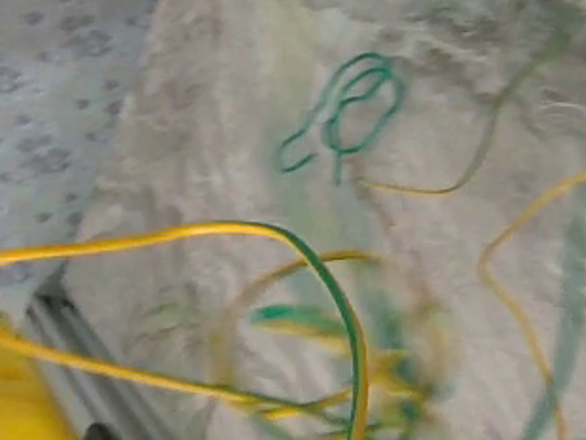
What's the difference between how far the point at x=103, y=65 is and how far the point at x=573, y=55 is from the camera? (in m)
0.397 meters
camera to the point at x=196, y=90 distance pls
(in m)
0.570 meters
Is the point at x=514, y=384 in front of the point at x=421, y=31, as seen from the camera? True or false?
true
